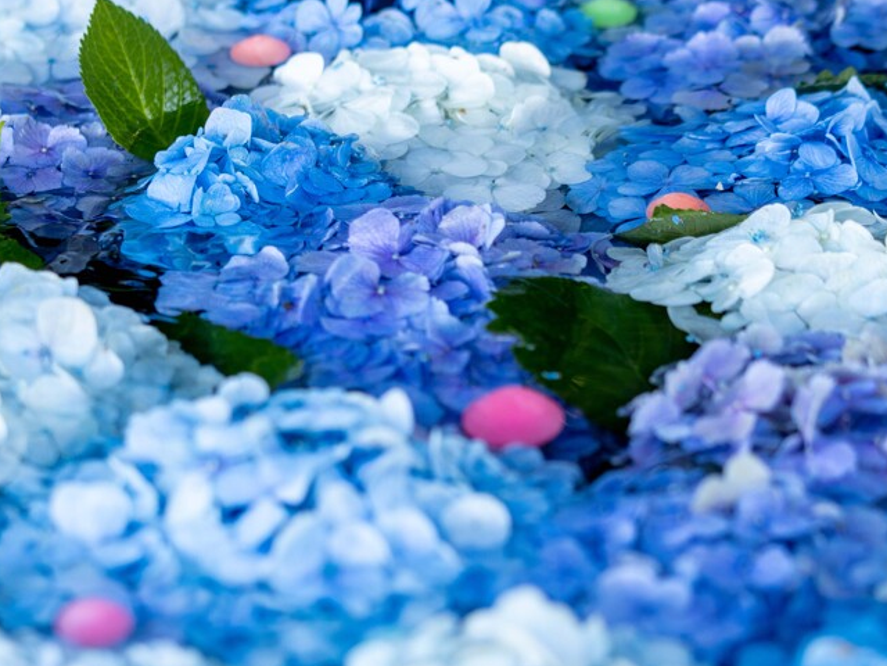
How long is the small pink bead at [514, 418] in actual size (millimetres)?

31mm

What depth would a depth sensor at the camera report for the small pink bead at [514, 418] (millimetres)?

741mm

In three-dimensional space, how far apart are the small pink bead at [514, 418] and the hydrangea flower at [269, 525] (millimetres)?

100mm

Estimate how far from the lens the hydrangea flower at [269, 525] is. Report lengths in millimetres.

679mm

